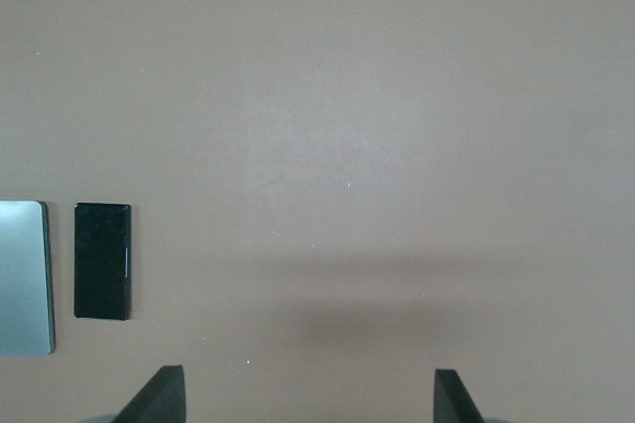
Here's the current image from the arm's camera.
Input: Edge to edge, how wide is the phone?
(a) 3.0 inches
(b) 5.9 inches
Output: (a)
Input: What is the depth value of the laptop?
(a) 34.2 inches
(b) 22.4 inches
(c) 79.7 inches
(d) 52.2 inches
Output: (b)
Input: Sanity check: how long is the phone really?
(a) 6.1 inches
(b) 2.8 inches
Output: (a)
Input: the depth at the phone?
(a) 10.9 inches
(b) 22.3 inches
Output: (b)
